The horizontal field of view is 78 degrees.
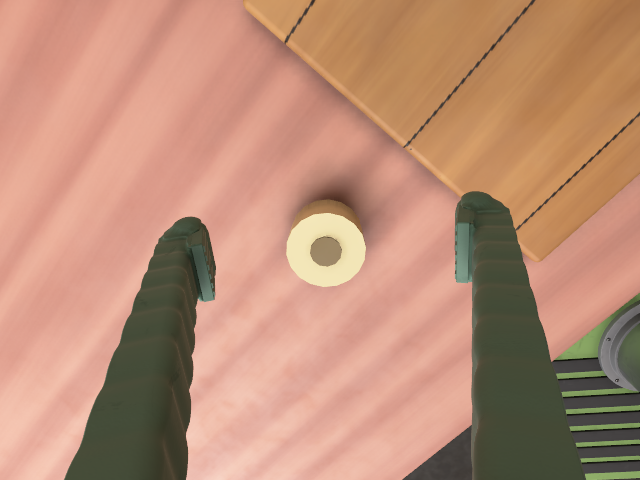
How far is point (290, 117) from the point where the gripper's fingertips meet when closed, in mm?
160

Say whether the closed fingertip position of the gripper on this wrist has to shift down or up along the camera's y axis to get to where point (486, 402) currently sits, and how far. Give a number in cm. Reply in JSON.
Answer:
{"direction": "down", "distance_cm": 3.7}

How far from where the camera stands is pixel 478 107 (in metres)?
0.32

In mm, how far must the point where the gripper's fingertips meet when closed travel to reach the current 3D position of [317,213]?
102

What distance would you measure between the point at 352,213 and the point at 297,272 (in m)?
0.07

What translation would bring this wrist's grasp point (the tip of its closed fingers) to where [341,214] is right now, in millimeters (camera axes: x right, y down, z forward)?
(12, -20, 102)

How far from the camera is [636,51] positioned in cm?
30.6

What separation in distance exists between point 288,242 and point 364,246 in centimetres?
6.6

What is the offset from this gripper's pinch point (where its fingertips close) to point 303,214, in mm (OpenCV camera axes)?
(-21, -21, 116)

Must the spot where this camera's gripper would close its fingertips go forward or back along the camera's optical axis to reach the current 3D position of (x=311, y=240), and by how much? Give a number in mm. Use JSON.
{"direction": "forward", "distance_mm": 106}

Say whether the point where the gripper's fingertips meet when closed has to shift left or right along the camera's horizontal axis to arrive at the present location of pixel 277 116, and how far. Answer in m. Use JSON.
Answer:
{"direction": "left", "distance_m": 0.044}

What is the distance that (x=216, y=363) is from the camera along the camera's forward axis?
44.5cm

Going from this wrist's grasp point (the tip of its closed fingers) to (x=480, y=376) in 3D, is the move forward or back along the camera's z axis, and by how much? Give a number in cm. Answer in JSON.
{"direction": "back", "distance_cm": 14.1}

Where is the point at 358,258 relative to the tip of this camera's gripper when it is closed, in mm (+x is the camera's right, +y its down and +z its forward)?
(27, 18, 111)

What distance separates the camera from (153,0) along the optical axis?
320 millimetres

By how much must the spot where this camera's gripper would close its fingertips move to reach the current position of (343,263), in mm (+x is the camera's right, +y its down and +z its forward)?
(14, 23, 113)

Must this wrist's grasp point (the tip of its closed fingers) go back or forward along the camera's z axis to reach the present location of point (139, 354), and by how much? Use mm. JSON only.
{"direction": "back", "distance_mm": 121}

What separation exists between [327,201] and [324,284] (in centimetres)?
7.7

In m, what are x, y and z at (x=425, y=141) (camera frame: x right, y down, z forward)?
(0.090, -0.084, 0.335)

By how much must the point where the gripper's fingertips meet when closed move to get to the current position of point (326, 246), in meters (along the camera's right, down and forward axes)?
(-0.001, 0.008, 0.106)
